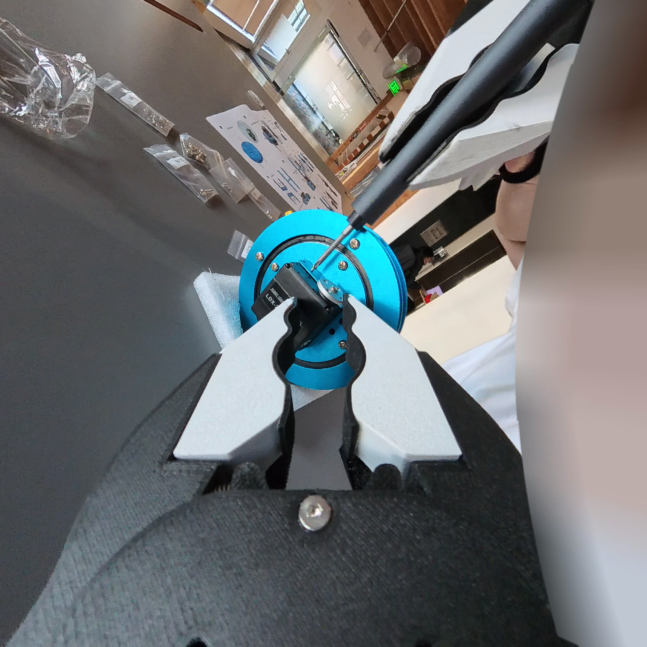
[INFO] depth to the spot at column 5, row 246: 126 millimeters
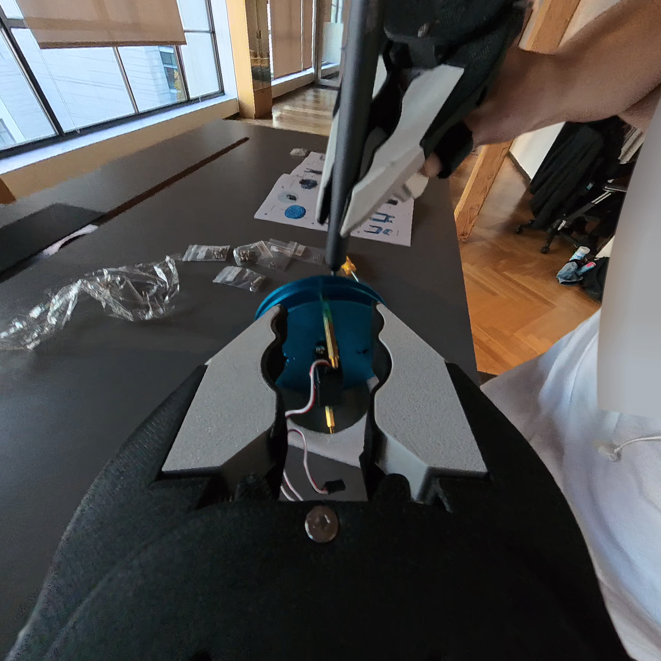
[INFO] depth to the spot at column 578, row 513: 252 millimeters
